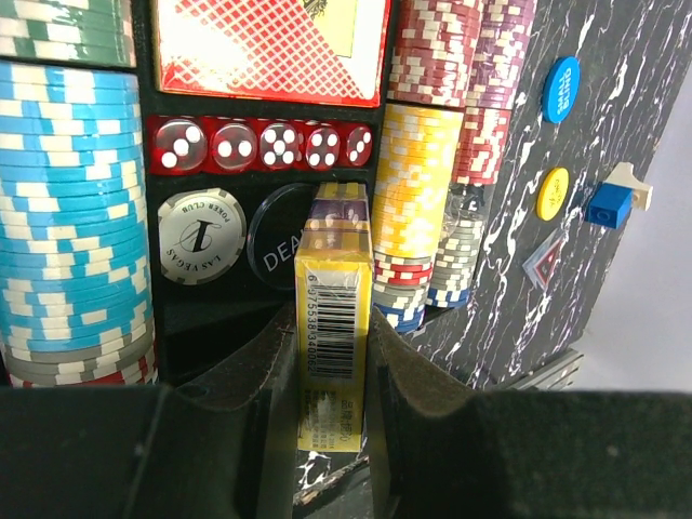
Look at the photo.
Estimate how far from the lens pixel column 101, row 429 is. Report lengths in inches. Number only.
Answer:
1.2
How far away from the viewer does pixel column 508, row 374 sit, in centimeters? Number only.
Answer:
51.3
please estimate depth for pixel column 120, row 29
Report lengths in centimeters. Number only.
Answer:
9.5
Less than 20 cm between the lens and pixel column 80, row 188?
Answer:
yes
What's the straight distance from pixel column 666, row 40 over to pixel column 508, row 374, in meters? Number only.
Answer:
0.428
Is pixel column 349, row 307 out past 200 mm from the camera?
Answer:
no
